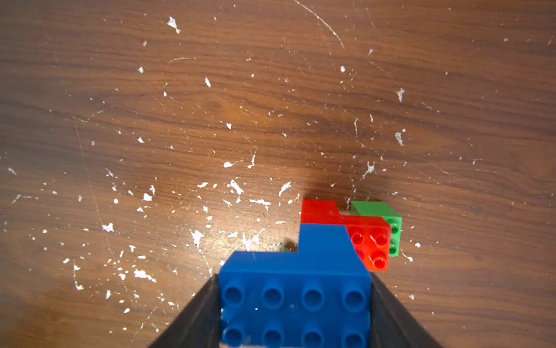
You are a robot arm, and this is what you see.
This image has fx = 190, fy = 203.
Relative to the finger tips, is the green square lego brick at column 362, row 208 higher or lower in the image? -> The green square lego brick at column 362, row 208 is higher in the image.
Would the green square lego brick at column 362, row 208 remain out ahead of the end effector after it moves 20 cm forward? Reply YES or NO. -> NO
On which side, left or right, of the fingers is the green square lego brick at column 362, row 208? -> Right, no doubt.
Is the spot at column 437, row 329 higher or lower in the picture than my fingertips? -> In the picture, the spot at column 437, row 329 appears lower than the fingertips.
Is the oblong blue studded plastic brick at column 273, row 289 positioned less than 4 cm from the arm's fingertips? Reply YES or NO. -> YES
